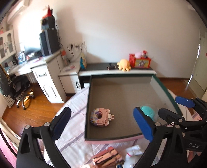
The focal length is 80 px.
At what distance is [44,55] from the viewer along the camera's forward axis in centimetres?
83.4

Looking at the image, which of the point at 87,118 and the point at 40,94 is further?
the point at 40,94

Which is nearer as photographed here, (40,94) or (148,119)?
(148,119)

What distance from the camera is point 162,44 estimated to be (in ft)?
3.435

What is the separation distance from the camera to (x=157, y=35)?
95.6 cm

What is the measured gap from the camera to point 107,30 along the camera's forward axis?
38.37 inches

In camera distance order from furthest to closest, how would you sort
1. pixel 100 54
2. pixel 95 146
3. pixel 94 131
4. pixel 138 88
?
1. pixel 100 54
2. pixel 138 88
3. pixel 94 131
4. pixel 95 146

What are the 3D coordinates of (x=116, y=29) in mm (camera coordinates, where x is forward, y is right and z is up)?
(969, 222, 837)

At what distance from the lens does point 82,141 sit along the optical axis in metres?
0.160

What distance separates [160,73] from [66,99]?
6.609 ft

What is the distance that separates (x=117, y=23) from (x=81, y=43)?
0.636m

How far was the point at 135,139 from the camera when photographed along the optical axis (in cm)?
14.2

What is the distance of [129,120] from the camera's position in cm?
20.1

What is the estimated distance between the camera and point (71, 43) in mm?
1074

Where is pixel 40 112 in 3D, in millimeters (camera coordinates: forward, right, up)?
(974, -1010, -448)

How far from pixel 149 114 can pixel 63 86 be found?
118.5cm

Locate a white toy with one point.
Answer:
[133, 154]

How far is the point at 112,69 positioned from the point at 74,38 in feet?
2.516

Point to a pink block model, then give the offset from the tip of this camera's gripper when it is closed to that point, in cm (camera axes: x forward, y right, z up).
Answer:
(101, 117), offset (6.0, 0.0, -4.8)
